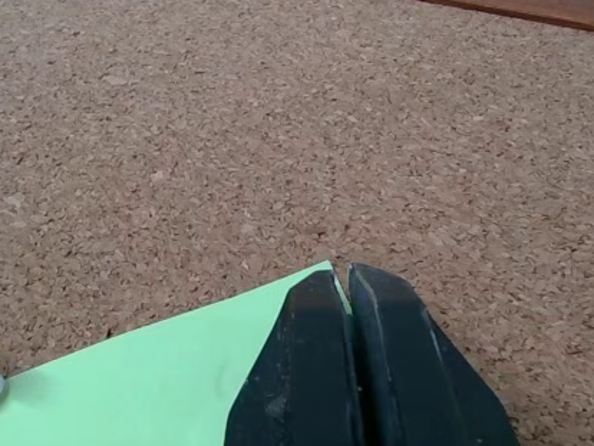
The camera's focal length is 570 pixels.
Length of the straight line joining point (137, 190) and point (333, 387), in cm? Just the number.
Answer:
8.8
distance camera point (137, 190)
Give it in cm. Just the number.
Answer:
13.7
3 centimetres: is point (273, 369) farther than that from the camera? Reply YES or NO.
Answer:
YES
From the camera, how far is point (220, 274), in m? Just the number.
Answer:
0.119
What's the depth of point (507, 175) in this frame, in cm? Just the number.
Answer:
12.8
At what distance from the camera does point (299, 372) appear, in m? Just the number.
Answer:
0.068
